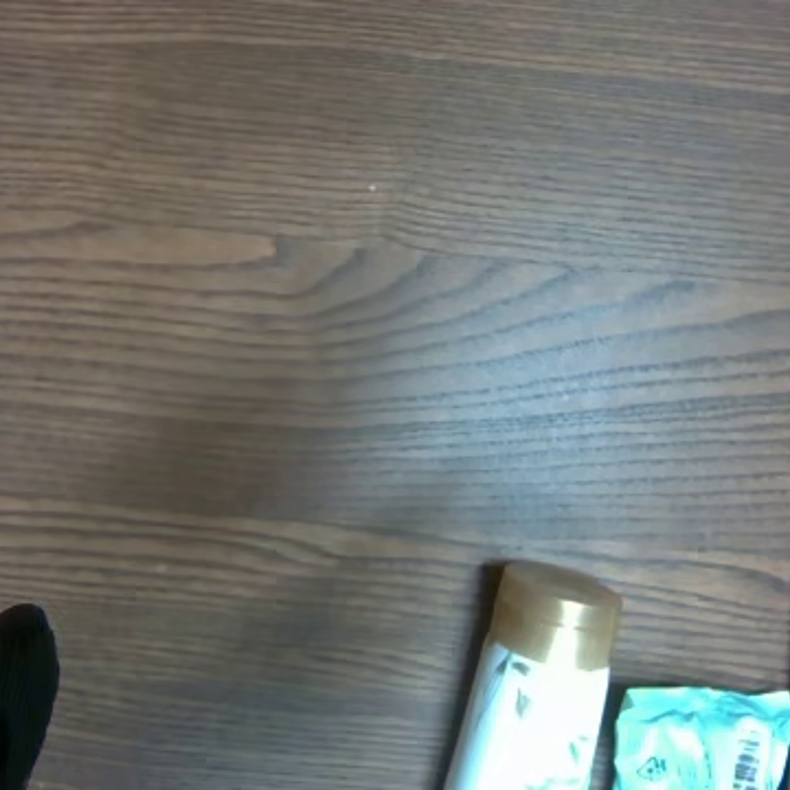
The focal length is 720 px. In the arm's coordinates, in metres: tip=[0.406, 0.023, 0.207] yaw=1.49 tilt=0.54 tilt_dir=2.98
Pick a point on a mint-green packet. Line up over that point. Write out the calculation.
Mint-green packet: pixel (703, 736)
Where the gripper would land: (394, 516)
Gap right in the image ≈ 0.123 m
Gap up in the image ≈ -0.085 m
Image right, in the arm's axes = (cos(yaw), sin(yaw)) = (cos(1.49), sin(1.49)) = (0.081, 0.997)
Image up, in the arm's axes = (-sin(yaw), cos(yaw)) = (-0.997, 0.081)
Move = gap right · image right + gap up · image up = 0.123 · (0.081, 0.997) + (-0.085) · (-0.997, 0.081) = (0.095, 0.116) m
Target = tip + move = (0.406, 0.023) + (0.095, 0.116) = (0.501, 0.139) m
Length of the move = √(0.095² + 0.116²) = 0.150 m
Already lined up (within 0.02 m)? 0.150 ≥ 0.02, so no
